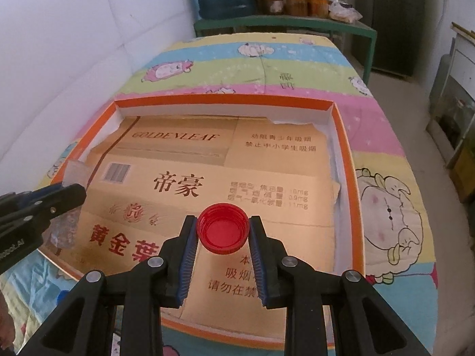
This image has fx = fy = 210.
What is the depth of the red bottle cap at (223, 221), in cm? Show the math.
Real span ≈ 2.9 cm
Endpoints: (223, 203), (223, 254)
Span in the image = 254 - 203 = 51 px
Depth = focal length × real span / span in the image = 210 × 2.9 / 51 = 11.9 cm
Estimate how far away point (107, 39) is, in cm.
34.1
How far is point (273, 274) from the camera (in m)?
0.068
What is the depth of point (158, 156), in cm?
21.8
